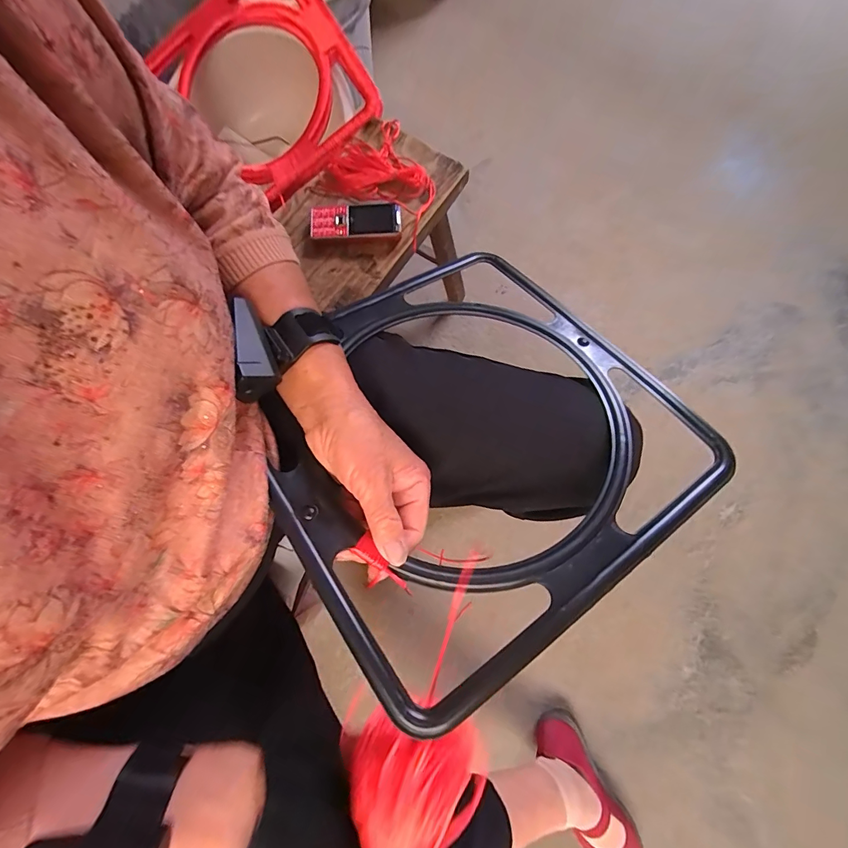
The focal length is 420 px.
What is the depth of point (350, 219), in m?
0.595
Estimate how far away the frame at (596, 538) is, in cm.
34.9
